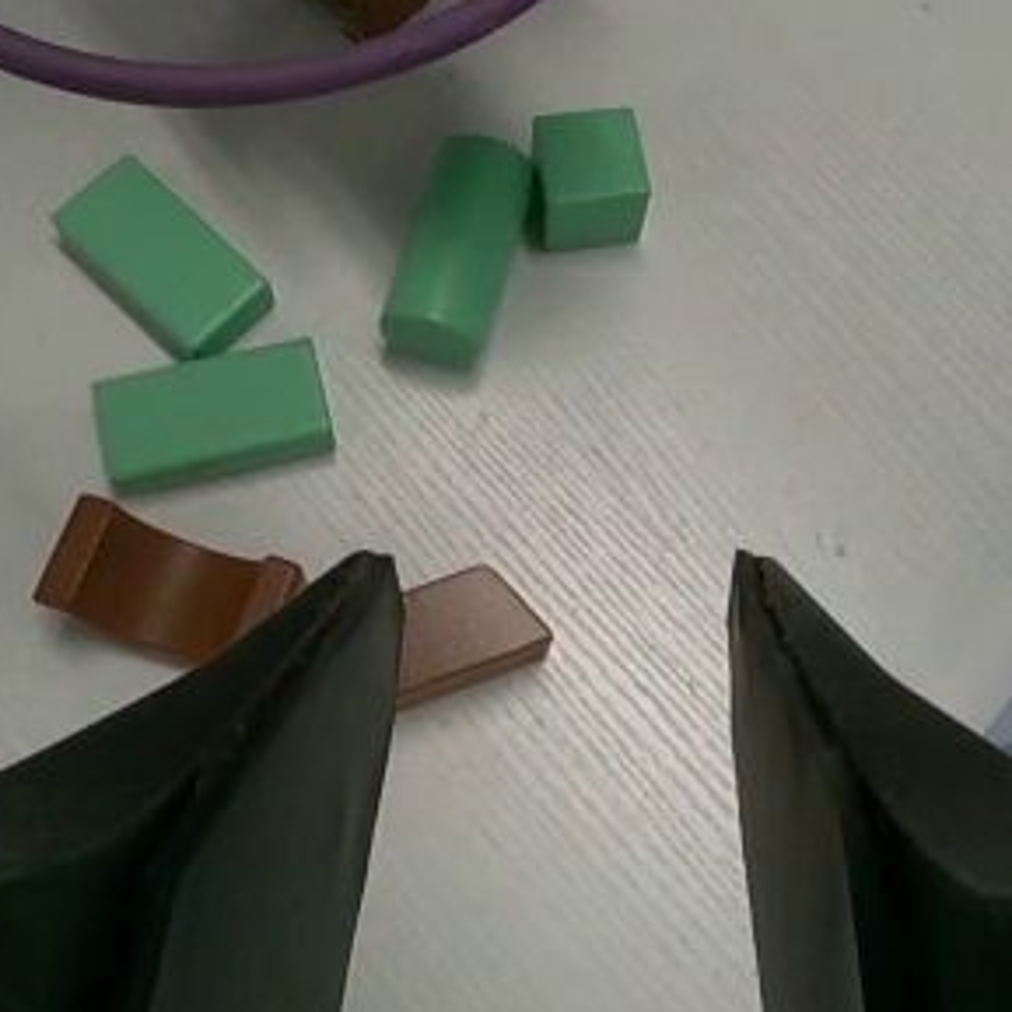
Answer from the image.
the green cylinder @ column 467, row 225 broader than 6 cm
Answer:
no
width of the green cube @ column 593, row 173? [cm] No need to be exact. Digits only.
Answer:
3
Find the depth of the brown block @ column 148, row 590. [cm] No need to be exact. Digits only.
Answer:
35
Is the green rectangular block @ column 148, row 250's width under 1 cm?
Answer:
no
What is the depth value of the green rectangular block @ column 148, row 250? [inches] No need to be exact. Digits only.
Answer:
15
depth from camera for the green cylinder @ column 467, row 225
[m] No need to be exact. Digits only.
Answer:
0.38
